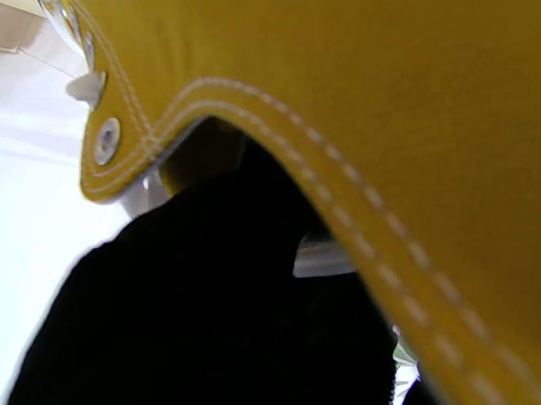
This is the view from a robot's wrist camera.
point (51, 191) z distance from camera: 19.9 inches
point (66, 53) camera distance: 19.2 inches
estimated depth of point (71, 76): 19.4 inches
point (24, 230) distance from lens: 19.6 inches
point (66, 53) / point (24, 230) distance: 8.1 inches
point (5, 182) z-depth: 19.1 inches
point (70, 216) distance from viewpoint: 20.2 inches
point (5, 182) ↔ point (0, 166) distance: 0.7 inches
